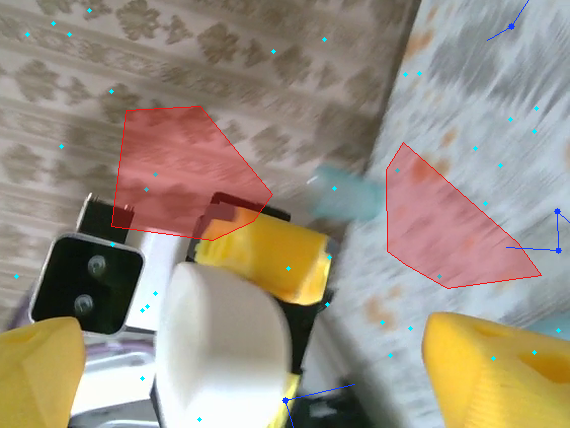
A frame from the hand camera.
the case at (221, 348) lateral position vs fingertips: 0.7 centimetres left
